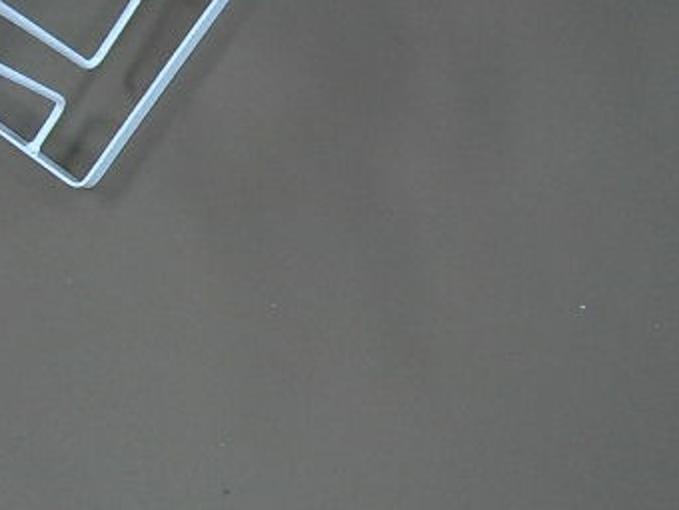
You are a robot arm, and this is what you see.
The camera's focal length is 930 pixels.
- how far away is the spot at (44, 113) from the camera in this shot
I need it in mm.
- about 379 mm
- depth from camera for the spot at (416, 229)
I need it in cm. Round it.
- about 38 cm
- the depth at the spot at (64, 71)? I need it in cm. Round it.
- about 38 cm
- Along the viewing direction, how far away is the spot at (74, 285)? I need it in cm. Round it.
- about 38 cm
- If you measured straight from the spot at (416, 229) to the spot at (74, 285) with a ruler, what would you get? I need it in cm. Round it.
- about 14 cm
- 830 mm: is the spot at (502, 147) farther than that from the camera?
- no
